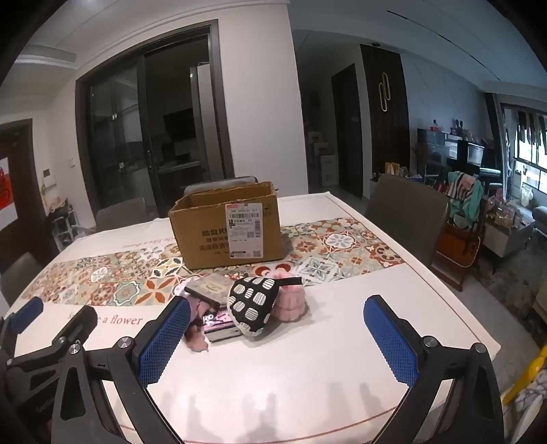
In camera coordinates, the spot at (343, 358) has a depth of 241 mm.
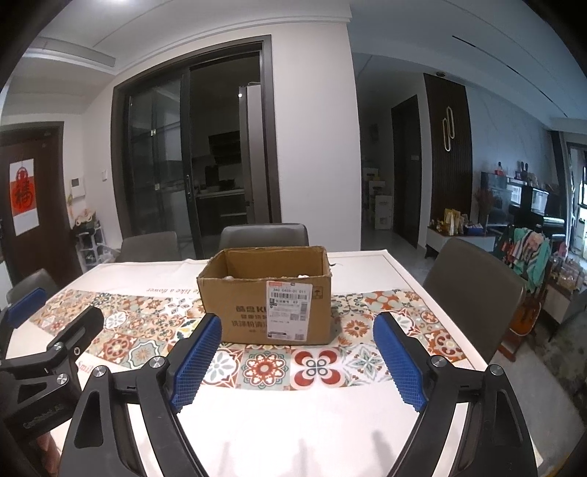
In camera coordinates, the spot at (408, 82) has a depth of 2074 mm.
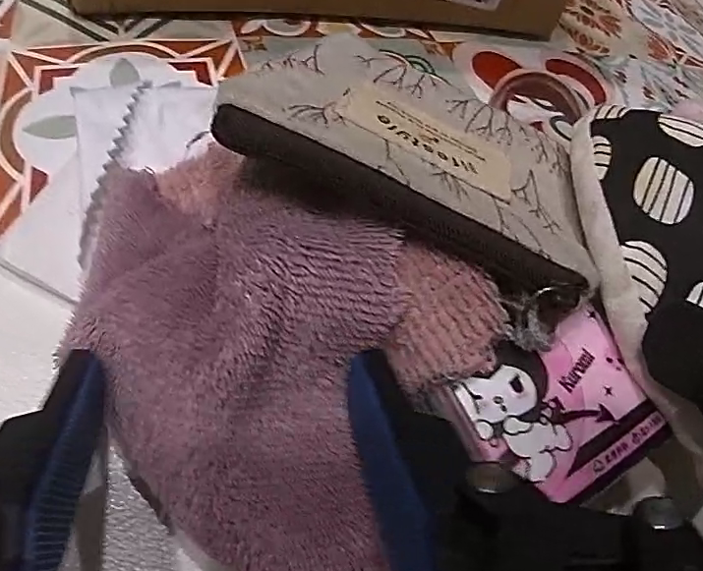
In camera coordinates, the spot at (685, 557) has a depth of 68 mm.
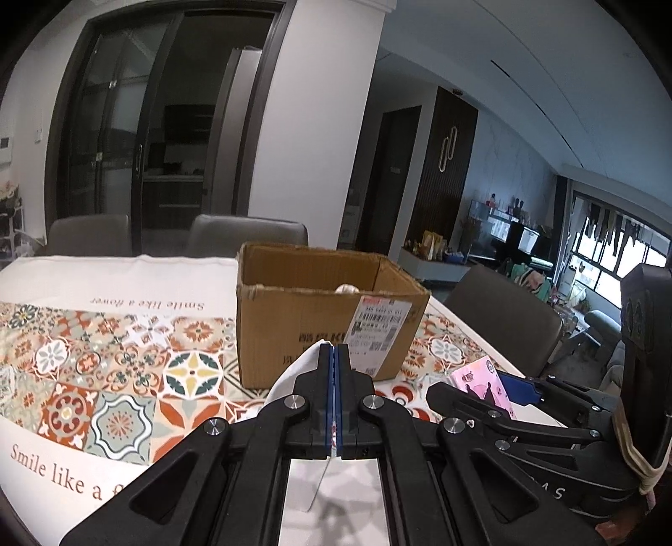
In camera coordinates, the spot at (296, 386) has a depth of 95 mm.
